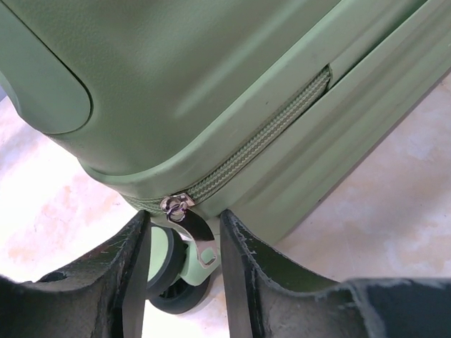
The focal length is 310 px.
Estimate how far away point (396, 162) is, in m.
0.21
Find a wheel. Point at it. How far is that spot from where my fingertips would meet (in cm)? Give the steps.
Where the fingertips would meet: at (187, 216), depth ≈ 14.9 cm
Wheel: at (184, 296), depth ≈ 22.3 cm
Ahead = object depth - fingertip depth = 22.3 - 14.9 = 7.4 cm
Right of the fingertips ≈ -0.5 cm
Down from the fingertips ≈ 6.8 cm
Distance = √(ahead² + right² + down²) = √(7.4² + (-0.5)² + 6.8²) = 10.1 cm
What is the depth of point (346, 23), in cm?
12.4
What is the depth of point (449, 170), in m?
0.20
